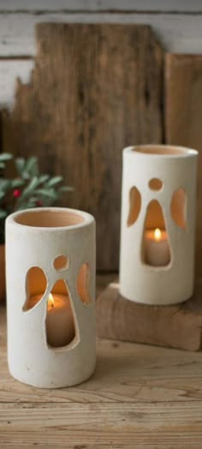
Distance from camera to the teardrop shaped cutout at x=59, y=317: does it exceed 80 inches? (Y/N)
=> N
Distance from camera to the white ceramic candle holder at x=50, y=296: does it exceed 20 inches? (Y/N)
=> Y
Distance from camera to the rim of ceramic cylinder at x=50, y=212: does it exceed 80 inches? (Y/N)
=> N
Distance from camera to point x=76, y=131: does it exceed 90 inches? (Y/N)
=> N
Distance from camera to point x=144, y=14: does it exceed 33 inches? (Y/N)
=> Y
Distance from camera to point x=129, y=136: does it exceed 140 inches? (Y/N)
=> N
